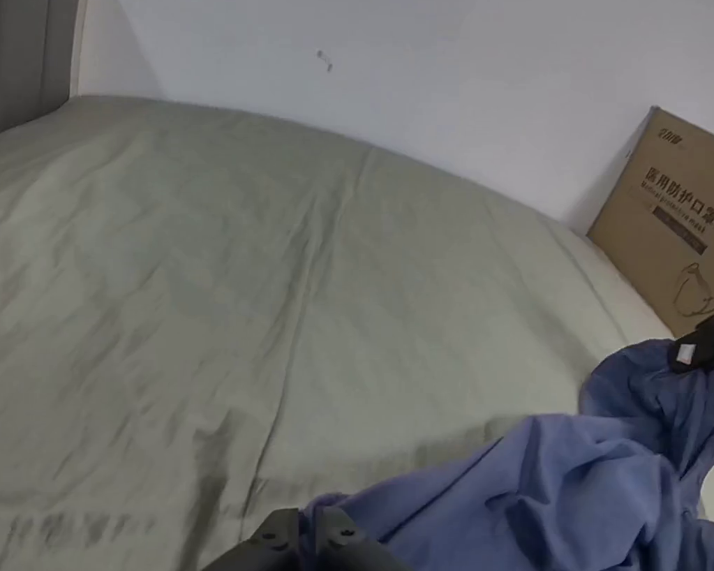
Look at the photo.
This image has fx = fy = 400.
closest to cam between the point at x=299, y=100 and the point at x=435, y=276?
The closer one is the point at x=435, y=276.

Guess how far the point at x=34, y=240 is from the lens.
Depth: 26.8cm.

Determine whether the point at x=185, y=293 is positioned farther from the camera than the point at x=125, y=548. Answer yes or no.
Yes

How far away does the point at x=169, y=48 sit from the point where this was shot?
I'd say 76.6cm.

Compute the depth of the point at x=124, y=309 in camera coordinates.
The depth is 24.4cm.

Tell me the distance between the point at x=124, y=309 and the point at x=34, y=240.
I'd say 13.4cm.

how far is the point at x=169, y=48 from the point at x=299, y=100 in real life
Best guess: 33.6cm.

